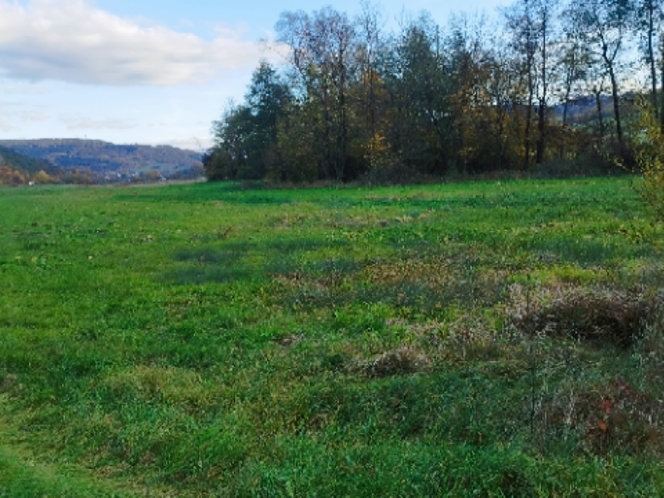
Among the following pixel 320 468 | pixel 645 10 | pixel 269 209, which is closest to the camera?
pixel 320 468

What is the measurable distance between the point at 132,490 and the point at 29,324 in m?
6.22

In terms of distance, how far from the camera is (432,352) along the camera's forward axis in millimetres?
6998

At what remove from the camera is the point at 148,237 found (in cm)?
2014

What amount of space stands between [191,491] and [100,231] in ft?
64.0

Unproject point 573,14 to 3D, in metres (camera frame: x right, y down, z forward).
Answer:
(17.67, -17.17, 43.48)

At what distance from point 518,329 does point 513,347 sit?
0.70m

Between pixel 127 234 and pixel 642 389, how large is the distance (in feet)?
62.3

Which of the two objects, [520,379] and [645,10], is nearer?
[520,379]

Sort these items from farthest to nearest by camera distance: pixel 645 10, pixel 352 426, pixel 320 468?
1. pixel 645 10
2. pixel 352 426
3. pixel 320 468

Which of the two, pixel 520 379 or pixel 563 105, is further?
pixel 563 105

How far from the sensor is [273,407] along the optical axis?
6.01 meters

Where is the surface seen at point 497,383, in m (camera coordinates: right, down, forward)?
(1.65, 1.34, 5.92)

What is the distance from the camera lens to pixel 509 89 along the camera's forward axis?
150ft

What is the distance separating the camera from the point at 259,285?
11.7 meters

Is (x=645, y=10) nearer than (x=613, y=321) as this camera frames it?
No

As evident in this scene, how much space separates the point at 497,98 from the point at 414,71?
6804 millimetres

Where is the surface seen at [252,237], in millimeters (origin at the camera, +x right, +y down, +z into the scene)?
(-2481, -369, 18590)

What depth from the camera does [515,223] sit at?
688 inches

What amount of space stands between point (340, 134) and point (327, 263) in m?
36.5

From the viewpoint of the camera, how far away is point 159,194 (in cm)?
5282

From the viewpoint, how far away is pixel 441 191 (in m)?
32.8

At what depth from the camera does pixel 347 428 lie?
5539 mm
